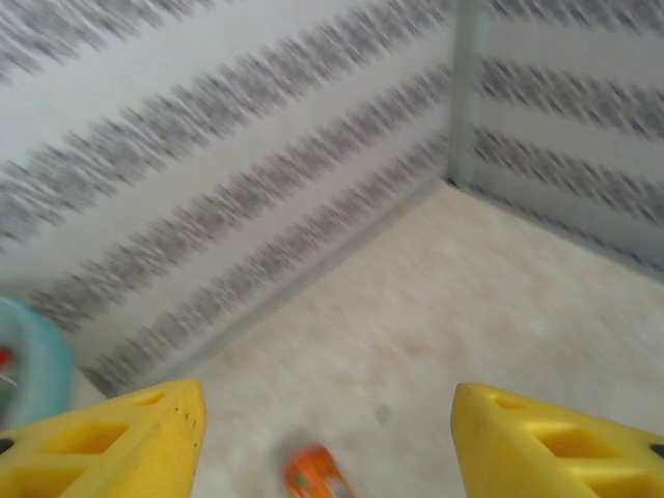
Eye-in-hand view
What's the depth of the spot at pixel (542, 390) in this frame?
Around 0.521m
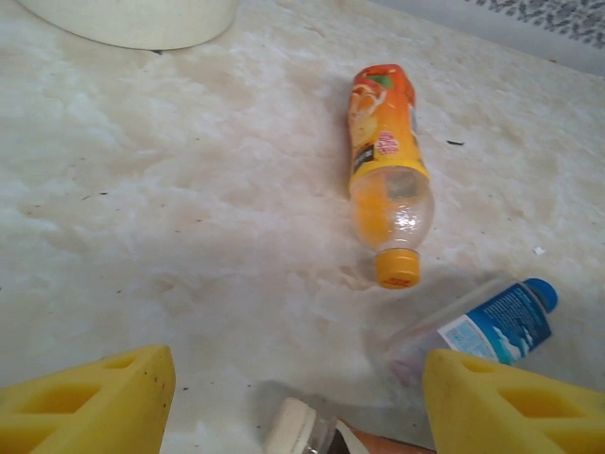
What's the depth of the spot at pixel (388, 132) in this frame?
Around 0.293m
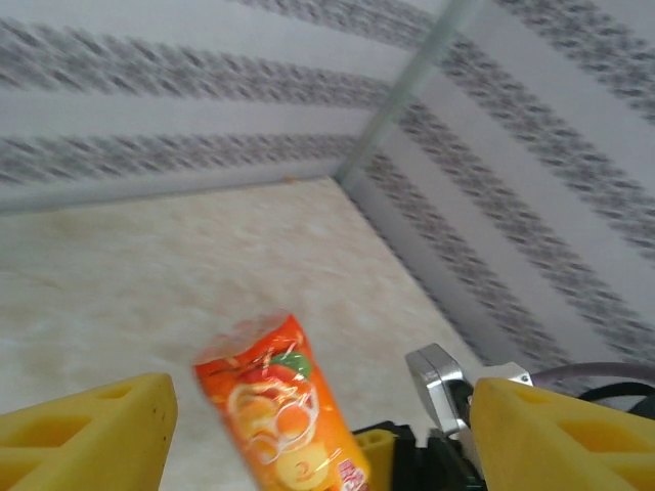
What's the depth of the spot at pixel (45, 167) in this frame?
Around 0.493m
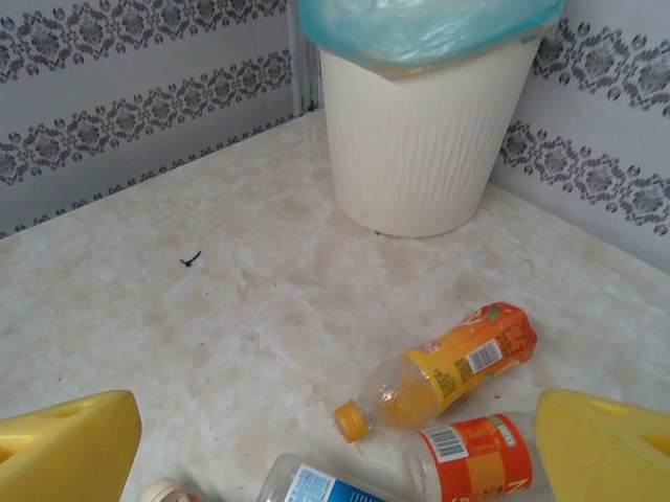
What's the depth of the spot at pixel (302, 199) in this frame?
Around 0.622m
